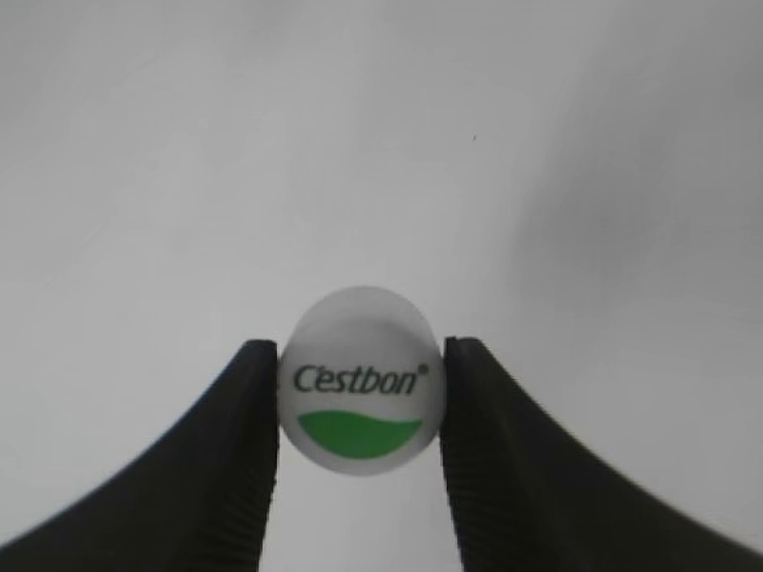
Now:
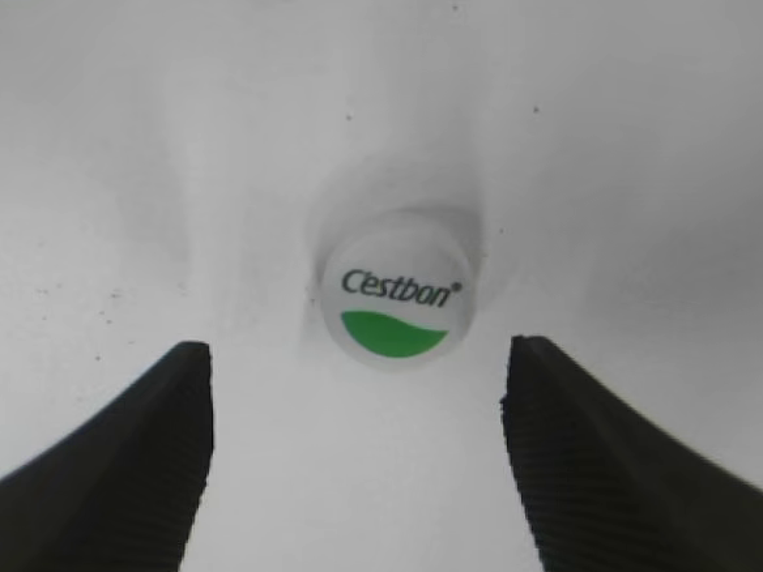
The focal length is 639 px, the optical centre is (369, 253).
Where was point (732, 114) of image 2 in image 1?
[591, 154]
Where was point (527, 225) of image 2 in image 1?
[472, 210]
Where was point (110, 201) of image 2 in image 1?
[212, 173]
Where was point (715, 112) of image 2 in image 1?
[582, 153]
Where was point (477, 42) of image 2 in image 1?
[451, 98]
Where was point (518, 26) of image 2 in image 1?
[474, 92]
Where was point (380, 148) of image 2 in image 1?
[388, 155]
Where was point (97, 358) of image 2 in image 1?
[183, 279]
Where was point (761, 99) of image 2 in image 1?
[607, 148]
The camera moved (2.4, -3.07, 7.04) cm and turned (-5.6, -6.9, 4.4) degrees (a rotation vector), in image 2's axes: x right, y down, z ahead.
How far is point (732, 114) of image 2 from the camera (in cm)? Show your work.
Match in image 1: (591, 154)
Lens distortion: small
With the camera's turn undone = (591, 154) rotated by (5.6, 6.9, -4.4) degrees = (676, 61)
Shift in x = 676 - 732 = -56 px
Pixels from centre = 676 - 369 = 307 px
Depth = (focal length * move right - pixels from centre * move ahead) / shift = (639 * 2.4 - 307 * 7.04) / (-56) = (1533.6 - 2161.28) / (-56) = -627.68 / (-56) = 11.2 cm
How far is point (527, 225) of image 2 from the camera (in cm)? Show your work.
Match in image 1: (472, 210)
Lens distortion: small
With the camera's turn undone = (472, 210) rotated by (5.6, 6.9, -4.4) degrees = (548, 133)
Shift in y = 133 - 225 = -92 px
Pixels from centre = 133 - 253 = -120 px
Depth = (focal length * move down - pixels from centre * move ahead) / shift = (639 * (-3.07) - (-120) * 7.04) / (-92) = (-1961.73 - (-844.8)) / (-92) = -1116.93 / (-92) = 12.1 cm
